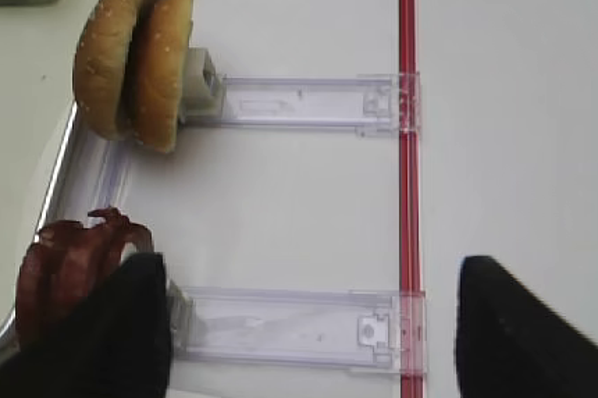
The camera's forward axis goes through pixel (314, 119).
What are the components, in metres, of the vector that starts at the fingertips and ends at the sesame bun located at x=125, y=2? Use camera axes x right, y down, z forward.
-0.090, -0.089, 0.207
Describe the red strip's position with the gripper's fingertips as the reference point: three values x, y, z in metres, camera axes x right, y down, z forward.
0.049, 0.040, 0.221
